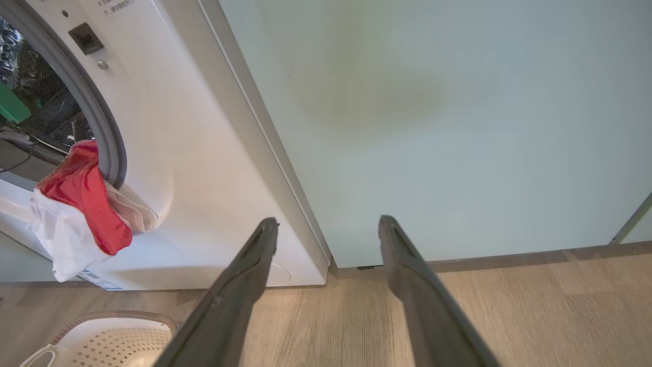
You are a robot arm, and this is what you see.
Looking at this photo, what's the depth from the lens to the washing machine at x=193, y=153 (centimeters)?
Approx. 25.7cm

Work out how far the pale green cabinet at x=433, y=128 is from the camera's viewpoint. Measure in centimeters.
Approx. 22.4cm

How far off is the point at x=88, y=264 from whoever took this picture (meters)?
Approx. 0.344m

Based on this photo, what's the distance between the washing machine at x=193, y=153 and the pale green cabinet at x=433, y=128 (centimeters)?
Approx. 23.9cm

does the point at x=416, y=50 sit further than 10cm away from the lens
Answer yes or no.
Yes

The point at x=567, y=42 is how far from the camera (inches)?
Approx. 6.6in

